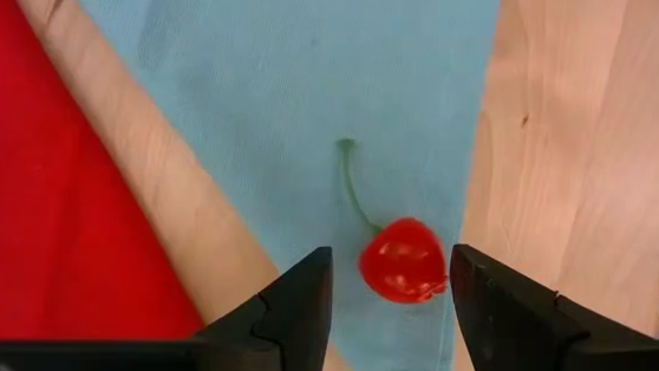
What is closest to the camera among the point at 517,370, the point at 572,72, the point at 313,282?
the point at 517,370

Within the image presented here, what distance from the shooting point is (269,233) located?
0.11 m

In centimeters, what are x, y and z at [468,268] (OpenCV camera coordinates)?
(3.2, 1.9, 8.6)

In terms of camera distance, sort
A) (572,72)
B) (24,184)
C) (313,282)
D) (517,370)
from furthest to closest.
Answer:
(572,72) > (24,184) > (313,282) > (517,370)

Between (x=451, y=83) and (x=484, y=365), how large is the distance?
0.08 meters

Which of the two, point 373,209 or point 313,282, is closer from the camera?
point 313,282

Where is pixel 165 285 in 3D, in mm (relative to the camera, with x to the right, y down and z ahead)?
(-47, 29, 111)

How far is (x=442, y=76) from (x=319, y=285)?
0.08 meters

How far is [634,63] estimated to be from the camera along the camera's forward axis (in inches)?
5.14

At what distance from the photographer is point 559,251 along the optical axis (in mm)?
124

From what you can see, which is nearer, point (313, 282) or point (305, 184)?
point (313, 282)

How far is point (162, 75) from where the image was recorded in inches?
4.32

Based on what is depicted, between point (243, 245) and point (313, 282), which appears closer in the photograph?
point (313, 282)

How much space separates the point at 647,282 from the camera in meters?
0.13

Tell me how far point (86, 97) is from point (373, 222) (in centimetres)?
9.0

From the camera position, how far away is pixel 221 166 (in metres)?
0.11

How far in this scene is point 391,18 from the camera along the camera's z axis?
0.12 m

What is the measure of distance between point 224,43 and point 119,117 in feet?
0.12

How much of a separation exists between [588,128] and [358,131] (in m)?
0.08

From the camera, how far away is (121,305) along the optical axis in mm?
108

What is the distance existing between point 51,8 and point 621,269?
0.20 meters

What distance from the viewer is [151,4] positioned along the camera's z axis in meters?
0.11

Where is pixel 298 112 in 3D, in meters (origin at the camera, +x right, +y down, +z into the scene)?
(-0.009, -0.021, 0.115)
